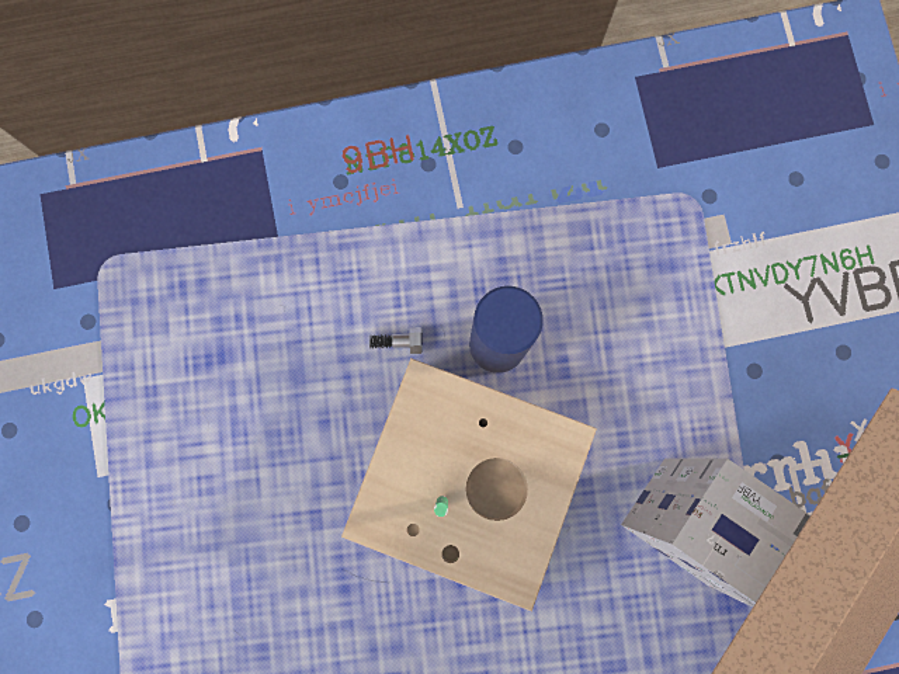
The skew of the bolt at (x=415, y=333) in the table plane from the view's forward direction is 88°.
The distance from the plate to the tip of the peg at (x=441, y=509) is 6.7 cm.
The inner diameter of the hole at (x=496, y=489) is 2.9 cm.
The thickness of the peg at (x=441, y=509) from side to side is 0.5 cm.
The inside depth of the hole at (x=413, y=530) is 0.4 cm.
